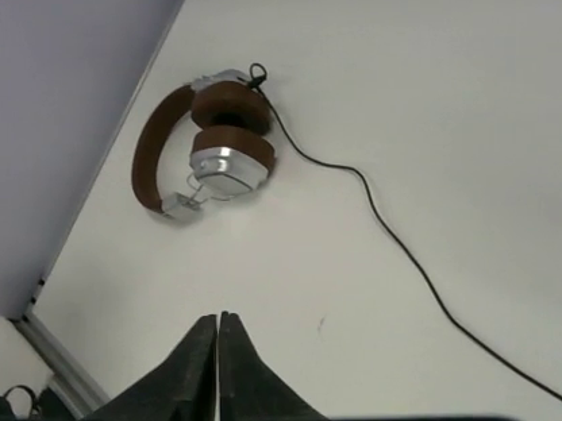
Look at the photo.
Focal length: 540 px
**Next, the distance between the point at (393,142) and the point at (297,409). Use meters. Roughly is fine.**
0.41 meters

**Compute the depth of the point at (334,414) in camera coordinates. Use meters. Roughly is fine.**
0.41 meters

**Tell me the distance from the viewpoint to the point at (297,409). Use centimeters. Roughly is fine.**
8 centimeters

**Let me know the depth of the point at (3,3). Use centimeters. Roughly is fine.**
66 centimeters

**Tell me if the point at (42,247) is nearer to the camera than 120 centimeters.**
Yes

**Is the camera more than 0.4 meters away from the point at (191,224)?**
Yes

